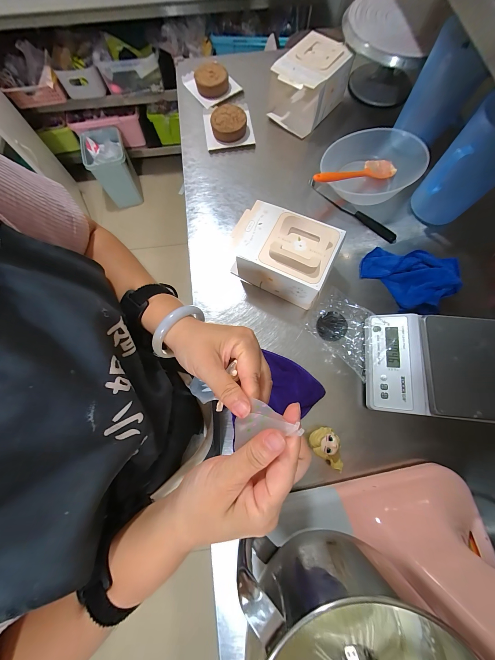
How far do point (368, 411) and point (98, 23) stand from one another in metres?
2.075

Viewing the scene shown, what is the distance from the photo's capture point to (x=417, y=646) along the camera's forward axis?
0.975 ft

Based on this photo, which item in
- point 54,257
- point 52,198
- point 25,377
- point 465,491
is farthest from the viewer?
point 465,491

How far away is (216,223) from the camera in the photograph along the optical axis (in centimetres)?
60.0

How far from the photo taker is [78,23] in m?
1.238

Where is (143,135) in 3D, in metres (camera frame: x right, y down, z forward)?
(-0.673, -1.257, 1.549)

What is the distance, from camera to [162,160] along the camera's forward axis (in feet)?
5.421

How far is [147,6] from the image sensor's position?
1108 mm

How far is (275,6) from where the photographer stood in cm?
108.9

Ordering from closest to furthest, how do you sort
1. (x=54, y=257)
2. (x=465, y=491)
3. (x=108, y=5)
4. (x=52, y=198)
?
(x=54, y=257)
(x=52, y=198)
(x=465, y=491)
(x=108, y=5)

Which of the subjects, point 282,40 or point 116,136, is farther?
point 116,136

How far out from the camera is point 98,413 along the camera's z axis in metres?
0.191

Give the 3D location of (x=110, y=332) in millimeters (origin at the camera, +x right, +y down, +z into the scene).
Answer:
(-123, 2, 215)

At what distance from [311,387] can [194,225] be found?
0.472 meters

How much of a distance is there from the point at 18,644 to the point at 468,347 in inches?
26.26

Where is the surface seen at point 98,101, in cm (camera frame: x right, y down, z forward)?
(-84.6, -129.4, 135.9)

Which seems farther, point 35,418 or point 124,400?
point 124,400

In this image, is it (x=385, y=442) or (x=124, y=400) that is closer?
(x=124, y=400)

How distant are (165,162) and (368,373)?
6.184 ft

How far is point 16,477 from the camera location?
0.148 metres

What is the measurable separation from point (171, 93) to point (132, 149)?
19.71 inches

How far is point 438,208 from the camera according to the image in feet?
1.862

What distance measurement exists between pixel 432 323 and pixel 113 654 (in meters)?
2.131
